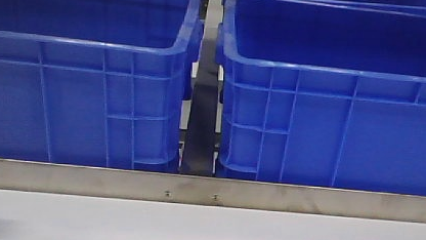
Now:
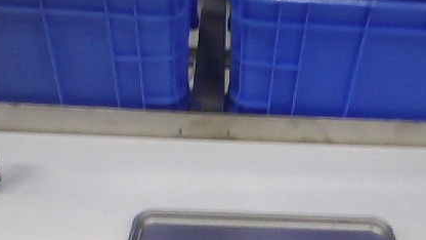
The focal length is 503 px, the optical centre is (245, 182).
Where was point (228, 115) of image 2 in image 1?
[217, 178]
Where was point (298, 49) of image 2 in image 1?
[288, 117]
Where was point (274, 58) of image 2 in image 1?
[265, 123]
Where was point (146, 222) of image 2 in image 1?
out of view
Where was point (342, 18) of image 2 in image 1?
[331, 90]
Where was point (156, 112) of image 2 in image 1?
[144, 172]
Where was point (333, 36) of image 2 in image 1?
[322, 106]
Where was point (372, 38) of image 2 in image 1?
[360, 110]
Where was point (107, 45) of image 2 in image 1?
[100, 104]
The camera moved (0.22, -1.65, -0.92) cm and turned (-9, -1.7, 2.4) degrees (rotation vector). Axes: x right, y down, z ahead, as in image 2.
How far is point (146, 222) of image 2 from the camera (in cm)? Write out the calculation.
Same point in image 1: out of view, so can't triangulate
Depth by eye ≈ 46.3 cm
